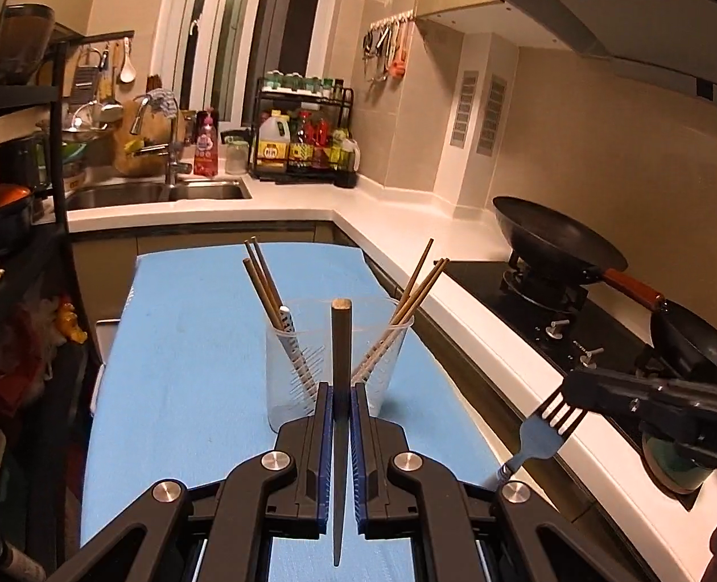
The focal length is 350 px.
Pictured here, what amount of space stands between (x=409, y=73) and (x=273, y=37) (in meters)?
0.70

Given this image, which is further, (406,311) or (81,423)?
(81,423)

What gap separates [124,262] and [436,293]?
33.17 inches

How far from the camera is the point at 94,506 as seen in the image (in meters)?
0.23

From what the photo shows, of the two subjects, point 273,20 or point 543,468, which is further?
point 273,20

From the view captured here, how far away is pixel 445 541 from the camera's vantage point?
0.05 metres

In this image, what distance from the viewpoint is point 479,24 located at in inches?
33.26

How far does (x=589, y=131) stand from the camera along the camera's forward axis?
0.80 meters

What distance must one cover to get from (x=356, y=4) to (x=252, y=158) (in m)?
0.89

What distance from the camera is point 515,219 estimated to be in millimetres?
821

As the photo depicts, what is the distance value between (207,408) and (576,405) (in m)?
0.40

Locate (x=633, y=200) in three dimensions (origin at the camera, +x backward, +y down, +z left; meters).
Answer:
(-0.711, -0.254, -0.750)

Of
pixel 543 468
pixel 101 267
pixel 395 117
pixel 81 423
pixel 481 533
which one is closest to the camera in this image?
pixel 481 533

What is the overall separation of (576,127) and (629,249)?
1.324 ft

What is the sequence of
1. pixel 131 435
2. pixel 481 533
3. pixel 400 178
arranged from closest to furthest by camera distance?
pixel 481 533, pixel 131 435, pixel 400 178

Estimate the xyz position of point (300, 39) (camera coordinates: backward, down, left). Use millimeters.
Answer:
(-1272, -1146, 248)

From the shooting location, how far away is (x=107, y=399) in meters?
0.35

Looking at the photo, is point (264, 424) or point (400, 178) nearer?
point (264, 424)

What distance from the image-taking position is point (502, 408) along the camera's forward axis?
0.51m

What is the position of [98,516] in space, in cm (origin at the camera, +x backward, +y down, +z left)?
(-21.9, 22.3, 25.7)

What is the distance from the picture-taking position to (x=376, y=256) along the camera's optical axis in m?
0.83

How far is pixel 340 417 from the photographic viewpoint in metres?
0.12

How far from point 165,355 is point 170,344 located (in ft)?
0.09
